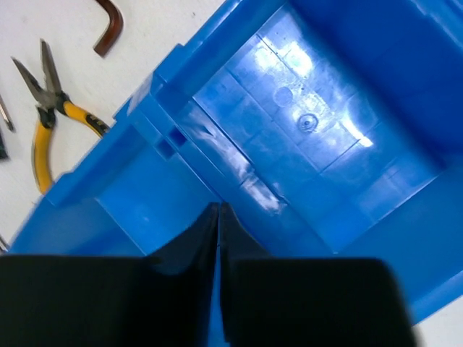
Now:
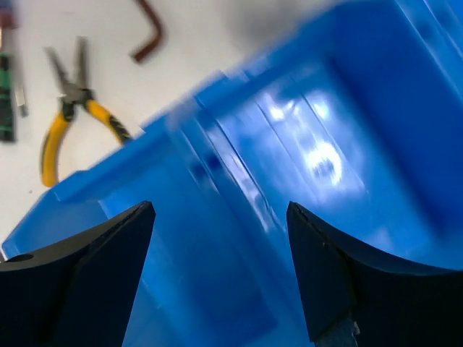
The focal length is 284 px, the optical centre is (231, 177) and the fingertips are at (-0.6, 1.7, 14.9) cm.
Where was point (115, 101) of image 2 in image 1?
[89, 99]
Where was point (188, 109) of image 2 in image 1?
[146, 86]
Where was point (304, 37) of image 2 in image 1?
out of view
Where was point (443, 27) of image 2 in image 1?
out of view
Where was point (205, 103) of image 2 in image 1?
[166, 76]
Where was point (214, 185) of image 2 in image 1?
[184, 160]
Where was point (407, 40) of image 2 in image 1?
out of view
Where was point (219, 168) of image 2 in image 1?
[184, 141]
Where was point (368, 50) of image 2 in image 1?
out of view
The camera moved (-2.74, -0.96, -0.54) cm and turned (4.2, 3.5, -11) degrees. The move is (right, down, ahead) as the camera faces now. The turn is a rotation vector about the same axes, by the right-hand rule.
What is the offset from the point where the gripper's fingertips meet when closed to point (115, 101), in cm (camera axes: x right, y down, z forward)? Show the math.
Same point in image 1: (89, 99)
Lens distortion: small
With the camera's turn undone = (89, 99) rotated by (-4.2, -3.5, 11) degrees = (86, 91)
Parallax in x = 86 − 115 = -29 px
Pixels from centre = 86 − 231 = -145 px
Depth = (focal length × move right − pixels from centre × move ahead) ÷ parallax = (284 × (-2.74) − (-145) × (-0.54)) ÷ (-29) = (-778.16 − 78.3) ÷ (-29) = -856.46 ÷ (-29) = 29.5 cm
Right of the camera = (x − centre x) × depth ÷ focal length = (115 − 231) × 29.5 ÷ 284 = -12.0 cm
Down from the camera = (y − centre y) × depth ÷ focal length = (101 − 177) × 29.5 ÷ 284 = -7.9 cm
From the fingertips = (right, down, depth) − fingertips = (-12.0, -7.9, 29.5) − (-0.6, 1.7, 14.9) = (-11.4, -9.6, 14.6) cm
Would the fingertips close on that exact spot? no
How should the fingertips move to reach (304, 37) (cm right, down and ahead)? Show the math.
Same point in image 1: out of view, so can't triangulate
Depth by eye ≈ 22.3 cm
Right of the camera ≈ 5.8 cm
Down from the camera ≈ -11.2 cm
From the fingertips = (right, down, depth) − fingertips = (5.8, -11.2, 22.3) − (-0.6, 1.7, 14.9) = (6.4, -12.9, 7.4) cm
Would the fingertips close on that exact spot? no
